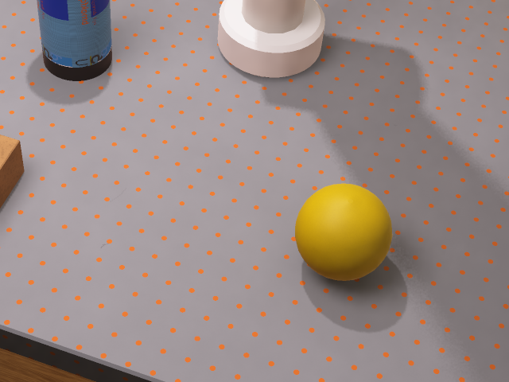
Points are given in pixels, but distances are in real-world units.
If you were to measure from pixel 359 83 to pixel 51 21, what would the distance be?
25.4 centimetres

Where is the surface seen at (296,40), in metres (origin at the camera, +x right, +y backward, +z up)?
(0.034, -0.833, 0.120)

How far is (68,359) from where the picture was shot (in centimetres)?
68.2

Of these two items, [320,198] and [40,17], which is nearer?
[320,198]

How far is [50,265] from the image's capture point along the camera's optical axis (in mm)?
716

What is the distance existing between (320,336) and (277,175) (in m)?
0.144

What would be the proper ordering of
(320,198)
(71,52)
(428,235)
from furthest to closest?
1. (71,52)
2. (428,235)
3. (320,198)

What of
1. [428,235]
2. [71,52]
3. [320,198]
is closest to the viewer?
[320,198]

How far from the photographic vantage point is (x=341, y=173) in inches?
31.15

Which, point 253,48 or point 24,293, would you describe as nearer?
point 24,293

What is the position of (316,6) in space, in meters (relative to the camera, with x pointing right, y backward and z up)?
(0.052, -0.862, 0.153)

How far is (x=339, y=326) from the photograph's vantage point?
27.63 inches

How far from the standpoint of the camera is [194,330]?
0.691 metres

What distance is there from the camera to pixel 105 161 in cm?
78.1

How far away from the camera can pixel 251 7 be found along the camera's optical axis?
0.827m

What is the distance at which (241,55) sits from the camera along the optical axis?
84.0cm

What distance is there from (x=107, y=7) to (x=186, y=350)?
28.4 cm

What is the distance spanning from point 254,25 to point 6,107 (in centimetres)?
20.7

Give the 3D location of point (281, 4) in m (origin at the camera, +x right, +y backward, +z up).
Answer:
(0.022, -0.814, 0.147)

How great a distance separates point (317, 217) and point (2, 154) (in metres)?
0.228

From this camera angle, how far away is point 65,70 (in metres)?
0.826
